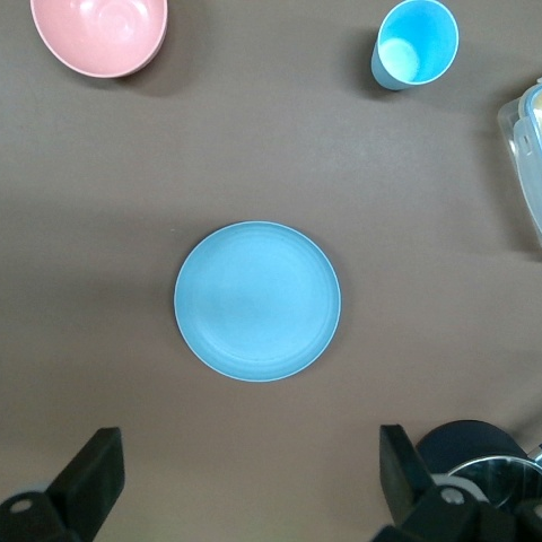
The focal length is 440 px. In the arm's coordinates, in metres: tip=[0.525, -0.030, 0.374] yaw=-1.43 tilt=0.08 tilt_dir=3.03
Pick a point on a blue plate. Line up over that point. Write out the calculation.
Blue plate: pixel (258, 298)
Where the gripper would land: (276, 260)
Offset right in the image ≈ -0.023 m
Offset up in the image ≈ -0.047 m
Image right, in the arm's axes = (cos(yaw), sin(yaw)) = (cos(-1.43), sin(-1.43)) = (0.140, -0.990)
Image up, in the arm's axes = (-sin(yaw), cos(yaw)) = (0.990, 0.140)
Move = offset right · image right + offset up · image up = -0.023 · (0.140, -0.990) + (-0.047) · (0.990, 0.140) = (-0.050, 0.016) m
New position = tip + move = (0.525, -0.030) + (-0.050, 0.016) = (0.475, -0.014) m
Distance to move = √((-0.050)² + 0.016²) = 0.052 m
Already lined up (within 0.02 m)? 0.052 ≥ 0.02, so no
